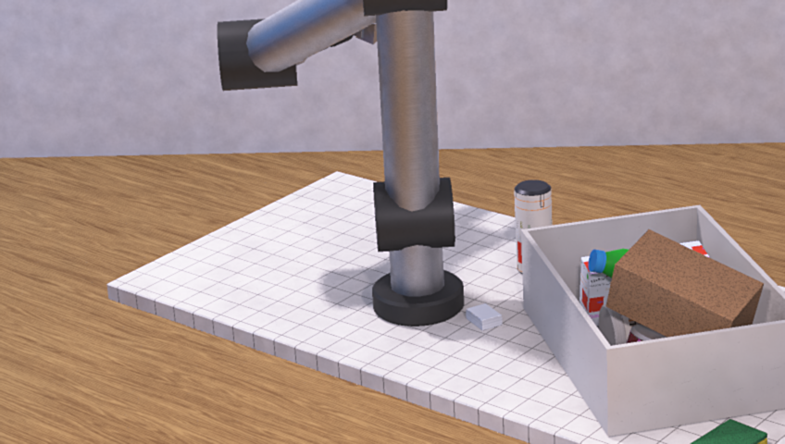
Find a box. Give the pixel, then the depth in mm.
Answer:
(680, 289), 2413 mm

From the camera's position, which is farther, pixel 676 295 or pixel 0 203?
pixel 0 203

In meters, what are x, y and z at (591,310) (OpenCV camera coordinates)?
(0.267, 0.119, 2.619)

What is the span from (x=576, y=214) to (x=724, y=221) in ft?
1.24

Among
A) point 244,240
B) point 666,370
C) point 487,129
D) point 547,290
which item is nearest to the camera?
point 666,370

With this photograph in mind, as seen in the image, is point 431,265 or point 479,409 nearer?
point 479,409

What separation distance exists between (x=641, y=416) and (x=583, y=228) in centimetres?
38.7

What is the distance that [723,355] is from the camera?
93.66 inches

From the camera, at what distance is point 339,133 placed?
549.2 cm

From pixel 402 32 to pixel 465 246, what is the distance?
0.53 m

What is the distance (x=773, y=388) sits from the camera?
7.915 feet

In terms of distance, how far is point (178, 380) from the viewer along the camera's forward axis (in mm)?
4278

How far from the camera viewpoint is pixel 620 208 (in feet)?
16.49

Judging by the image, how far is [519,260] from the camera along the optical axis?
2.83 m

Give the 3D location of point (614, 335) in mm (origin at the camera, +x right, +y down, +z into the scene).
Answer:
(287, 147, 2516)

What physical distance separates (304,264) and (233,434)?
120.7cm

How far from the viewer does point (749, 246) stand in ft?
15.63

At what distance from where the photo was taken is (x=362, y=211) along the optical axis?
3089 millimetres
